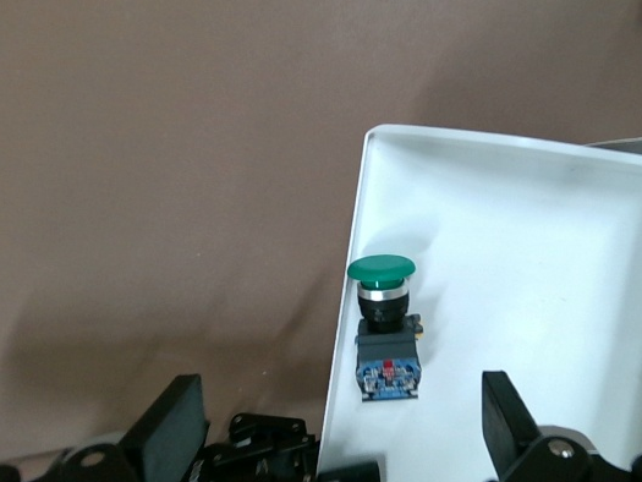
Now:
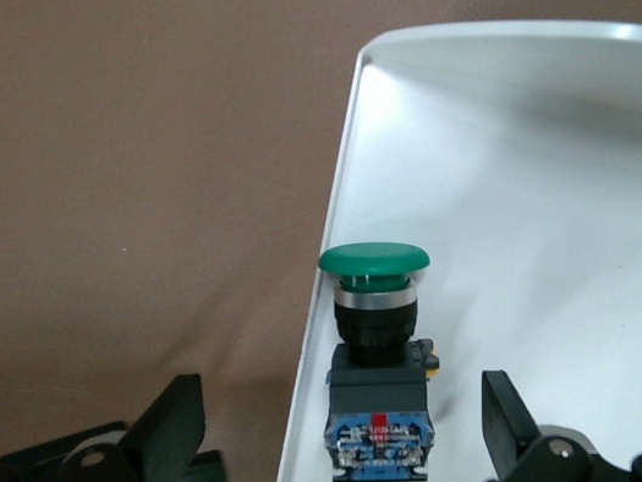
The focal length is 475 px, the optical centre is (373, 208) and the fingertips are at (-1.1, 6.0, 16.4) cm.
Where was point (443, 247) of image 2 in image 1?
[426, 251]
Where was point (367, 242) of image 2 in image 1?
[376, 255]
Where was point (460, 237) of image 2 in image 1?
[436, 248]
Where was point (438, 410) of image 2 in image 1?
[424, 358]
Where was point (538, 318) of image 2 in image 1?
[488, 298]
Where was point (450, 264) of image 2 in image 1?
[430, 265]
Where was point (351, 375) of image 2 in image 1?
[370, 339]
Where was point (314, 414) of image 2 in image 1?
[350, 357]
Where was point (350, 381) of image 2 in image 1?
[369, 342]
